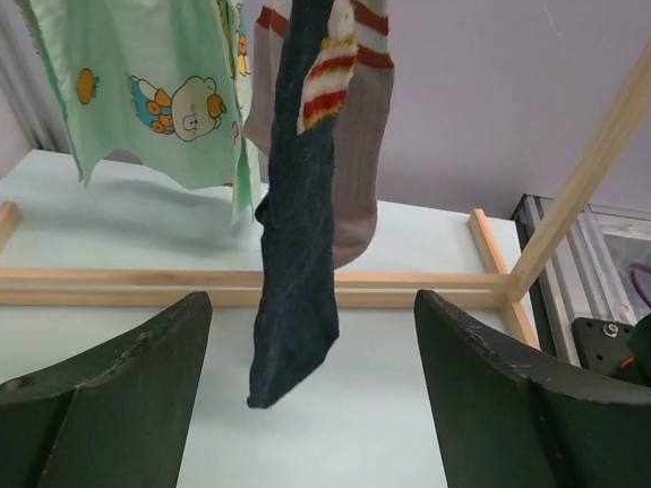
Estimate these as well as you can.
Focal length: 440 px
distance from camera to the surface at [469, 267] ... 0.546 metres
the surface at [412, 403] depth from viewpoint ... 0.420 metres
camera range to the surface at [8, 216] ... 0.514 metres
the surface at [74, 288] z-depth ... 0.456 metres
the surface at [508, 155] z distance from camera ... 0.596 metres
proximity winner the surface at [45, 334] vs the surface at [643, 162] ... The surface at [45, 334]
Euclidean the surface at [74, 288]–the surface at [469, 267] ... 0.449 metres
